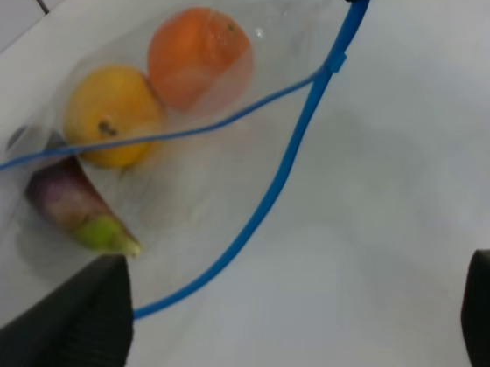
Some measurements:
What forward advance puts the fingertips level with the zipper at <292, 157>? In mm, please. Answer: About 272 millimeters.
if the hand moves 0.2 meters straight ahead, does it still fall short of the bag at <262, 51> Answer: Yes.
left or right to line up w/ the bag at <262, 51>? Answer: Left.
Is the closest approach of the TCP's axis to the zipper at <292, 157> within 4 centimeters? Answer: No.
